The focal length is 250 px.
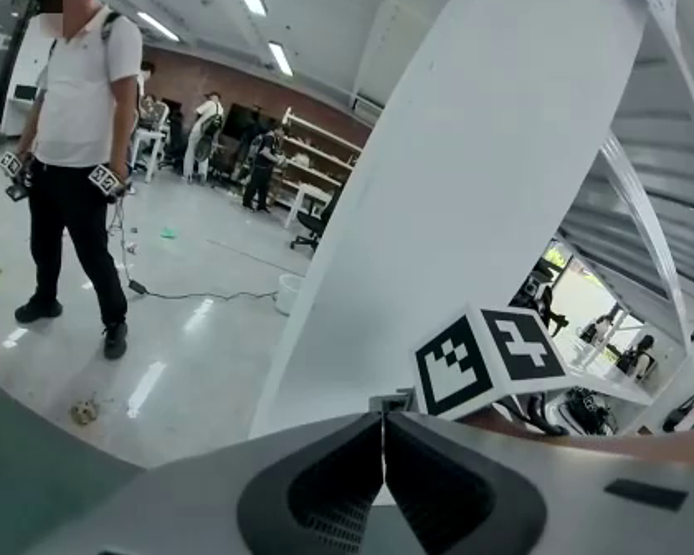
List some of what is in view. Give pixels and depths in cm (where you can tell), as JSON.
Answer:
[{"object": "slanted white column", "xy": [484, 167], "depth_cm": 18.7}, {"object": "person", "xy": [73, 184]}]

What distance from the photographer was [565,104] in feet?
0.52

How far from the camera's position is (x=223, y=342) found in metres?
1.50

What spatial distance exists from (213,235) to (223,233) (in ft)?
0.54

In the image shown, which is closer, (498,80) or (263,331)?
(498,80)

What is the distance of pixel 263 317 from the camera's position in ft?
6.13

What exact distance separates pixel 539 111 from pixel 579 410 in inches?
63.54

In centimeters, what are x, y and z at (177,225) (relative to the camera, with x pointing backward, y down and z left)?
(-251.7, -57.8, 186.2)

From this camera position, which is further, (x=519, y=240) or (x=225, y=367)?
(x=225, y=367)

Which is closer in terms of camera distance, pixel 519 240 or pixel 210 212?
pixel 519 240

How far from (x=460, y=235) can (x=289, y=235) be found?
3.77m

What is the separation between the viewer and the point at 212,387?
1203mm

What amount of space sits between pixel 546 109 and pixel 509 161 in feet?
0.22

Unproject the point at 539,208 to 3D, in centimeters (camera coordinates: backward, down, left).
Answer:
(-20.2, -7.2, -19.0)

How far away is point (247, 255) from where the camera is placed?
264.4 cm

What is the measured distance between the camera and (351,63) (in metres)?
2.91

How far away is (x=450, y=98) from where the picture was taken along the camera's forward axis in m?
0.16

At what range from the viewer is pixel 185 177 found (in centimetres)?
394.2
